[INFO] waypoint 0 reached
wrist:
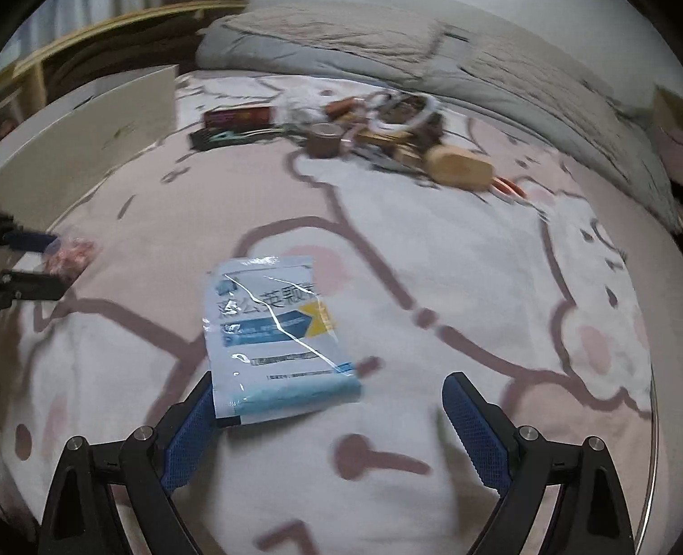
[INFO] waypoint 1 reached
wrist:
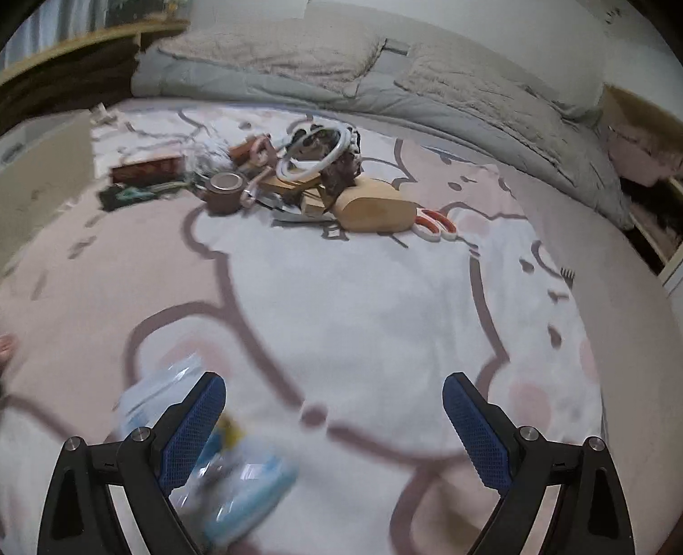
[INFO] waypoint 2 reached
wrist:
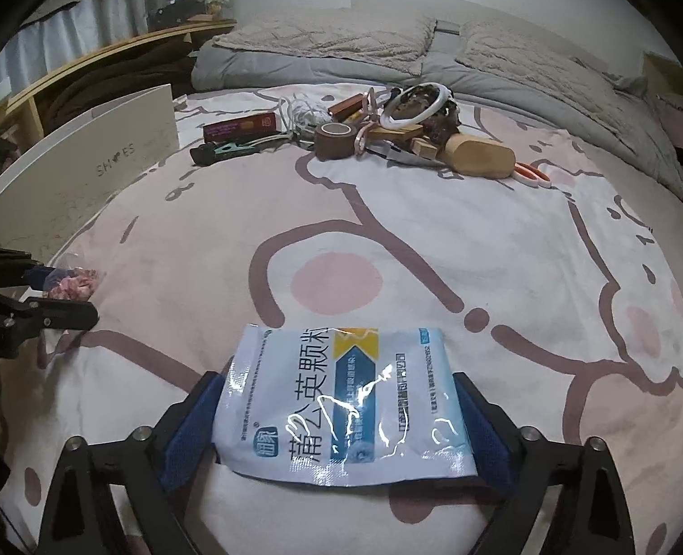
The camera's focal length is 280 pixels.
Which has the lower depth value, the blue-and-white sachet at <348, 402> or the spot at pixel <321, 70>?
The blue-and-white sachet at <348, 402> is in front.
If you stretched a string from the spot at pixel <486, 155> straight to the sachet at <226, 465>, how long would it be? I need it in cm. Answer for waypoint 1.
Around 87.2 cm.
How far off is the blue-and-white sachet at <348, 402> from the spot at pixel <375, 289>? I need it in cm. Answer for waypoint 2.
It's about 6.4 cm.
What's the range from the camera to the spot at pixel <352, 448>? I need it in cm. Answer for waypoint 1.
It's about 12.4 cm away.
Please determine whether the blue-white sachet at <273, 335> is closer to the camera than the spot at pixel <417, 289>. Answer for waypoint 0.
Yes.
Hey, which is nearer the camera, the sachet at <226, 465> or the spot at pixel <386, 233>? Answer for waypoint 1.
The nearer one is the sachet at <226, 465>.
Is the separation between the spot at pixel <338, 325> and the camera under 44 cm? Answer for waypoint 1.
Yes.
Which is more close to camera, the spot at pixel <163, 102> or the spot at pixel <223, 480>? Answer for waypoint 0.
The spot at pixel <223, 480> is closest.
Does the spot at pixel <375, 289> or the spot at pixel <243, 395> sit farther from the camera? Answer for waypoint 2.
Probably the spot at pixel <375, 289>.
